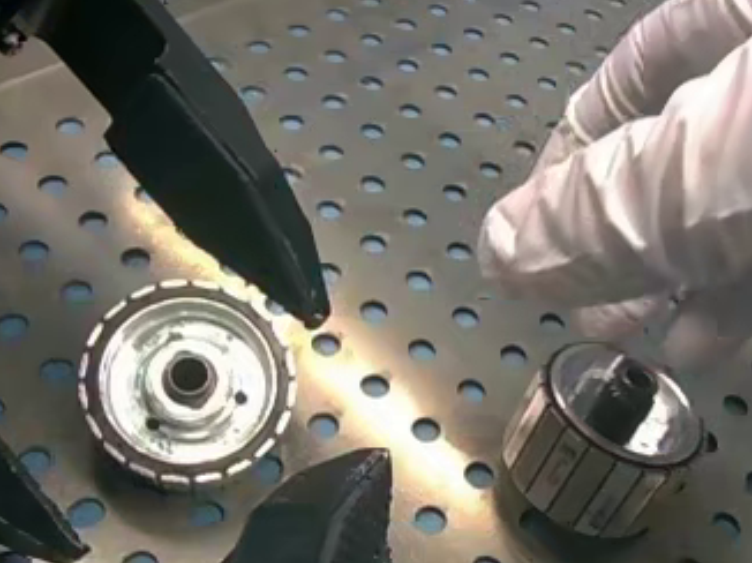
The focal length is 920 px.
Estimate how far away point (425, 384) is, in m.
0.216
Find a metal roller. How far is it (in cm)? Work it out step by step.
Position in the image: (605, 432)
Endpoints: (556, 520), (644, 366)
Size in the image = sqrt((644 - 556)^2 + (520 - 366)^2) = 177 px
True size: about 3.7 cm
Distance = focal length * true size / size in the image = 920 * 3.7 / 177 = 19.2 cm
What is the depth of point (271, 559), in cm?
7.6
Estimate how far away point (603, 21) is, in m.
0.336
